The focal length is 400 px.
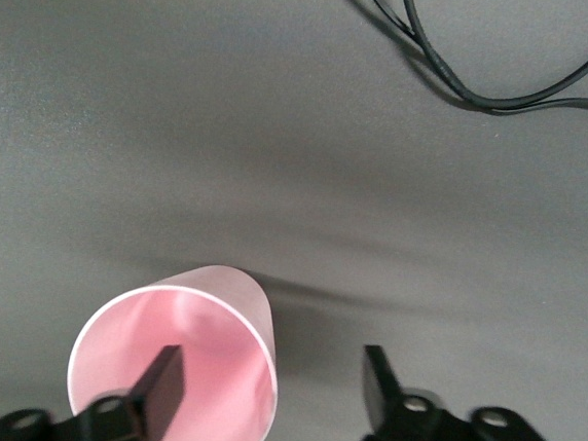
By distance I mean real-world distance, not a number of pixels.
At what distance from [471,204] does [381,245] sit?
5.3 centimetres

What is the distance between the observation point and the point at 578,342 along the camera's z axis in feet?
0.72

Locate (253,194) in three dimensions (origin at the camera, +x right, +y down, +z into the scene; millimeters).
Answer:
(-22, -14, 218)

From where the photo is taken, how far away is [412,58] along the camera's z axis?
21.1cm

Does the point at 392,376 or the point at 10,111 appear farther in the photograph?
the point at 10,111

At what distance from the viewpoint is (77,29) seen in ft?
0.70

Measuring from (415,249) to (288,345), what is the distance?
9.0 centimetres

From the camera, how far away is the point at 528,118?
0.697ft

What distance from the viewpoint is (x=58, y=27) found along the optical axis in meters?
0.21

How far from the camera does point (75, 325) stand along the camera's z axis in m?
0.23

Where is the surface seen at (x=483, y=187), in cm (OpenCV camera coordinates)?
(10.3, -1.8, 21.6)

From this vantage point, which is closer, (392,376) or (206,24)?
(392,376)

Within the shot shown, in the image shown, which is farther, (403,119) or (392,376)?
(403,119)

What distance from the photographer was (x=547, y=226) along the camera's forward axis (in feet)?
0.71

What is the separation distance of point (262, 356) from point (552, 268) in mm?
167

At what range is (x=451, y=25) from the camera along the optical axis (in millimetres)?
209

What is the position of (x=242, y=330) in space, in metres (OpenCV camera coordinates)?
(-0.029, 0.062, 0.223)

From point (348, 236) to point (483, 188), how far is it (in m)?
0.08

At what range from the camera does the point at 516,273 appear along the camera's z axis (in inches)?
8.61

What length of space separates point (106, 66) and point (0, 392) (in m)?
0.20

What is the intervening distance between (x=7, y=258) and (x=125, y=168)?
0.288ft
